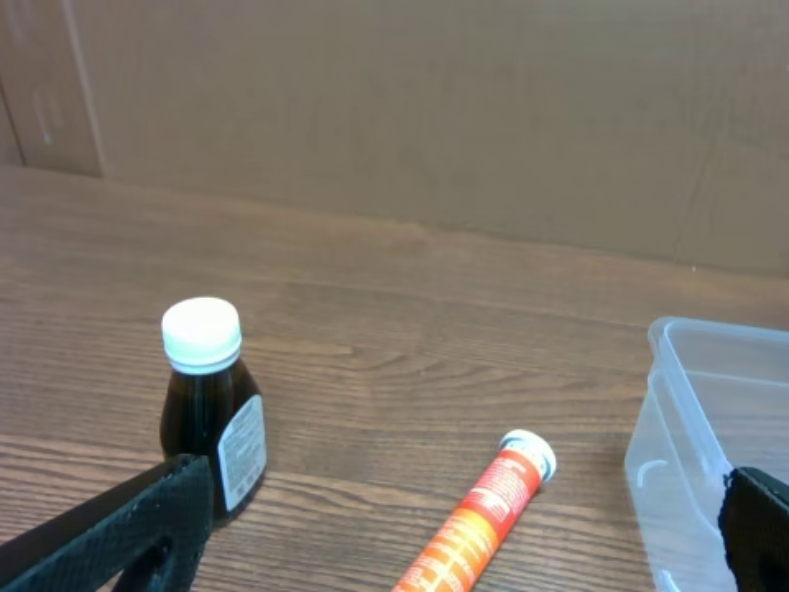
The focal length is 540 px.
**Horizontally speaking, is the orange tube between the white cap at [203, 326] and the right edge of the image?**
Yes.

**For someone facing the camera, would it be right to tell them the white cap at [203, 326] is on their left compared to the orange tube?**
No.

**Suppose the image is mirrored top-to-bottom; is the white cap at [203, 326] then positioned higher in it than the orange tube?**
No.

